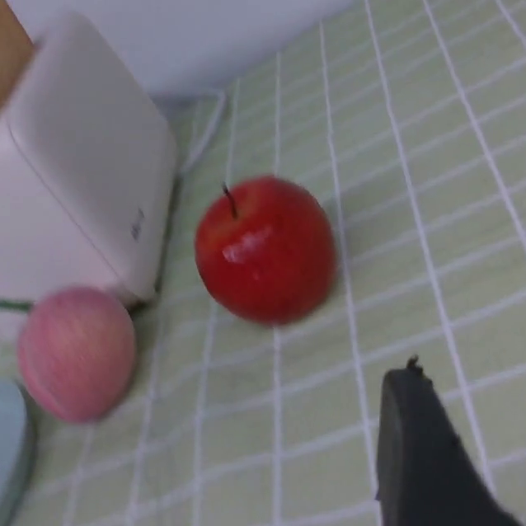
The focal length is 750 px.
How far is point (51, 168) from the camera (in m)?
0.477
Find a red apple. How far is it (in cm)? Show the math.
Pixel: (264, 232)
Opposite edges: (244, 182), (287, 322)
Span in the image = sqrt((287 - 244)^2 + (322 - 182)^2) = 146 px
Real span: about 8.4 cm
Depth = focal length * real span / span in the image = 750 * 8.4 / 146 = 43.2 cm
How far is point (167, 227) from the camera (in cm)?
63.6
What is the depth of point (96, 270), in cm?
51.2
